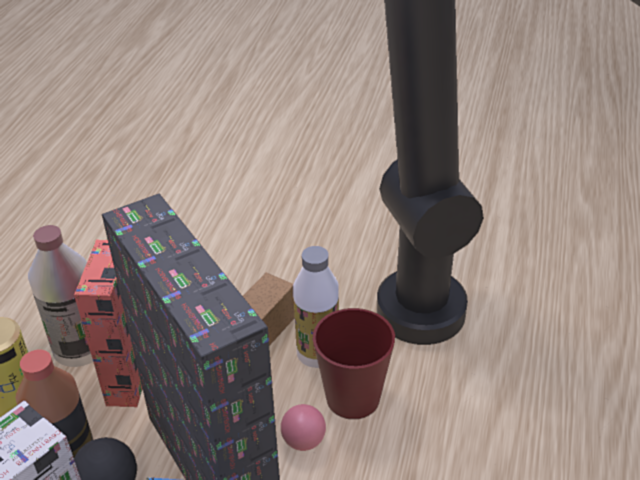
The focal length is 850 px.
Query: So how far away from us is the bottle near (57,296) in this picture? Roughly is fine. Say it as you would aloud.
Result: Nine hundred fifty-six millimetres.
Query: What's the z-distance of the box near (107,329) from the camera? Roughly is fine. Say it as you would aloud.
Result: Eight hundred ninety-nine millimetres.
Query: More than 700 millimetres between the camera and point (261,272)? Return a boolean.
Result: True
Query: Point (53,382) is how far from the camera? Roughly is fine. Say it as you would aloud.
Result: Eight hundred forty-six millimetres.
